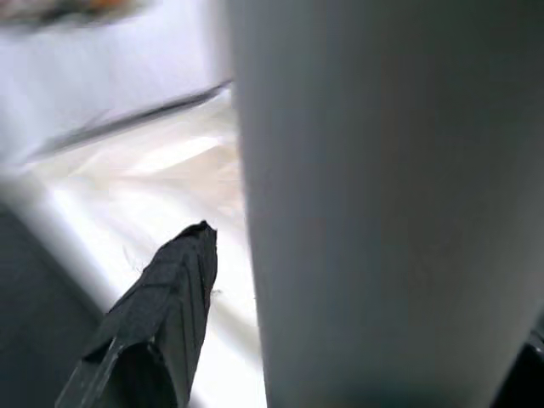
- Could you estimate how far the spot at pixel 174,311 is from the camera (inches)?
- 2.6 in
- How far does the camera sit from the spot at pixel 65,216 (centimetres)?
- 29.9 cm
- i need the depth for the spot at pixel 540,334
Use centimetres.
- 6.2 cm
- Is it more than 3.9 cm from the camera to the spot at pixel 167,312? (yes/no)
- yes
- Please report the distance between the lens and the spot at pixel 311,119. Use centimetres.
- 4.2 cm
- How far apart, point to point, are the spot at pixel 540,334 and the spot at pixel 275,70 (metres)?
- 0.067 m
